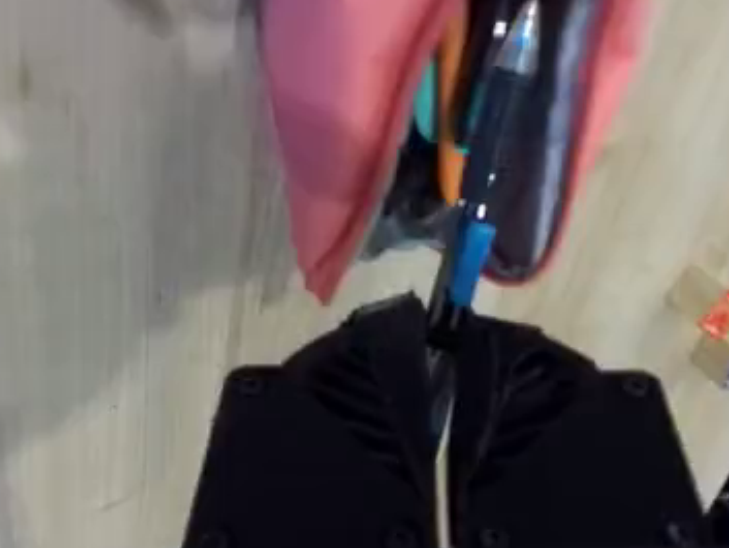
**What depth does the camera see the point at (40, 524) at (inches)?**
13.8 in

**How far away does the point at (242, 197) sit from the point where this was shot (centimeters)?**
30.1 cm

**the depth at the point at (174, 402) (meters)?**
0.343 m

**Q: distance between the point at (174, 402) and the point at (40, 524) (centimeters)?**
8.2 cm

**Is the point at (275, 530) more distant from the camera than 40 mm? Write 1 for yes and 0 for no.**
1

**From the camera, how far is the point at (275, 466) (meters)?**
0.105 m

